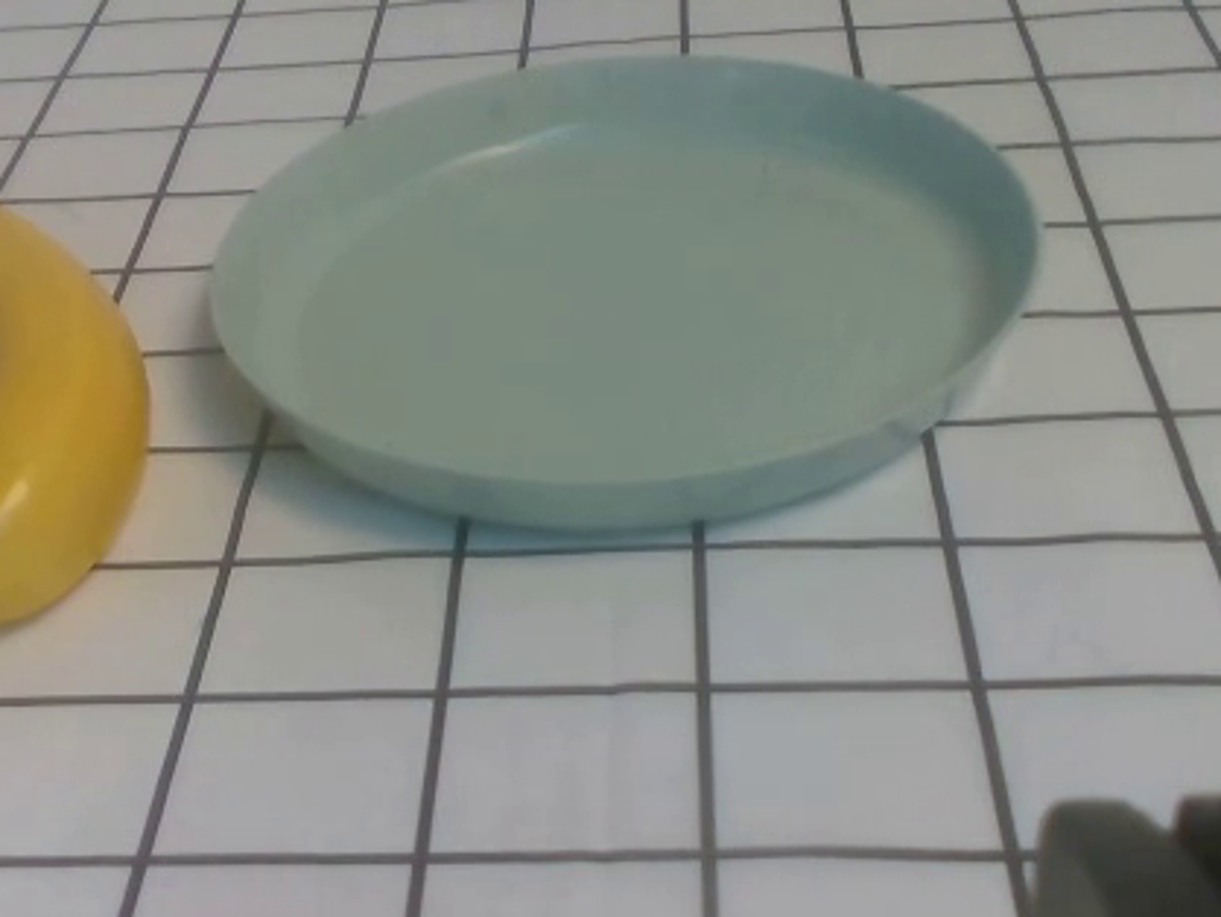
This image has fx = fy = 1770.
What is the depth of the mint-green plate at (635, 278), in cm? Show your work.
Physical span ~ 19.9 cm
Edge pixels: (215, 321), (1034, 269)
Span in pixels = sqrt((1034 - 215)**2 + (321 - 269)**2) = 821 px
Depth = focal length * physical span / span in pixels = 1770 * 19.9 / 821 = 42.9 cm
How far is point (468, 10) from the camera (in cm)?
64.4
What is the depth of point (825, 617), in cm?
36.2
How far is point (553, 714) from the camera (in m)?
0.348
